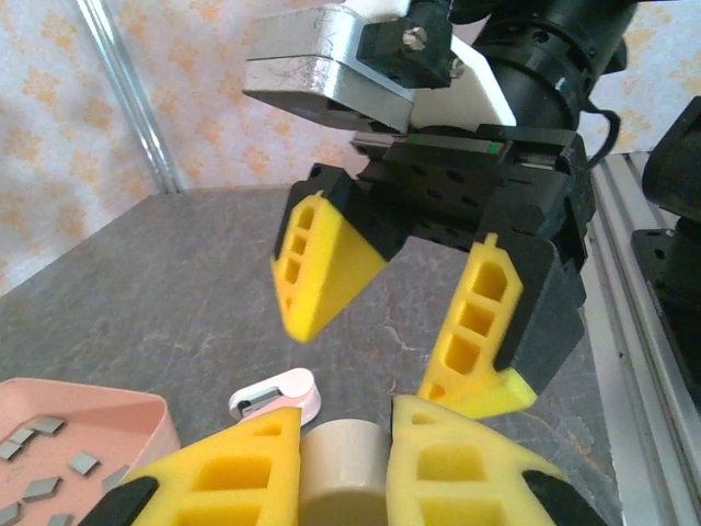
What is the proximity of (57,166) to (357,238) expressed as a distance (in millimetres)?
652

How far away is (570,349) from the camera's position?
0.483ft

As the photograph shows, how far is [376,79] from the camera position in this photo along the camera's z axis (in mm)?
117

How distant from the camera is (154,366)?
39.9 centimetres

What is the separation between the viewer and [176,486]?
0.198ft

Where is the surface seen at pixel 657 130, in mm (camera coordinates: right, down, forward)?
(407, -173, 555)

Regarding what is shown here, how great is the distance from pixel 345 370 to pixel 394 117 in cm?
25.8

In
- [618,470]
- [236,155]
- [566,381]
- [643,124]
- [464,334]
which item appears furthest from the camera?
[236,155]

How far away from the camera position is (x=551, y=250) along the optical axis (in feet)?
0.389

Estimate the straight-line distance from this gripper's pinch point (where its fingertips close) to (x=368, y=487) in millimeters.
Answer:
21

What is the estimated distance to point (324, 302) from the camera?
0.194 m

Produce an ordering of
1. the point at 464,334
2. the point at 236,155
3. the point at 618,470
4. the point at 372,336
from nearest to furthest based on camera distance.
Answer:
the point at 464,334 → the point at 618,470 → the point at 372,336 → the point at 236,155

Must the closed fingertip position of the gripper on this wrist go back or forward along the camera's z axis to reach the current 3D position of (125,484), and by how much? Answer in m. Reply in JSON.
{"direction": "back", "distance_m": 0.032}

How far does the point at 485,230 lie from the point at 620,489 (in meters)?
0.204

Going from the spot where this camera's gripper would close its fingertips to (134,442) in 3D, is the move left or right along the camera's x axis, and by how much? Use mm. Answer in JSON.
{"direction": "left", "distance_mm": 162}

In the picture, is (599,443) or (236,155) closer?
(599,443)

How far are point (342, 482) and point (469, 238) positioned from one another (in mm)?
132

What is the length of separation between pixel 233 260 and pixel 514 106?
1.425 ft

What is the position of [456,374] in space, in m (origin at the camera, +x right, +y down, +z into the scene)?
(0.034, 0.033, 0.130)

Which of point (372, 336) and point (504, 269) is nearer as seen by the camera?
point (504, 269)

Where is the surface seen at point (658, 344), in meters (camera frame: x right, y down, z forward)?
(0.228, 0.059, 0.310)

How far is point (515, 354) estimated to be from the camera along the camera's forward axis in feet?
0.390

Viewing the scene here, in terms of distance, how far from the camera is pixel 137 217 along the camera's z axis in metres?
0.731

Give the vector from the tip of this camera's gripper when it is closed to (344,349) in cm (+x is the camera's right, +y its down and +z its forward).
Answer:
(-0.2, 3.9, 27.8)

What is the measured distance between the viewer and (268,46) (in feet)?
0.407

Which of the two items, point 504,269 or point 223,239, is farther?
point 223,239

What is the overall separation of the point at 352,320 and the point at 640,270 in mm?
262
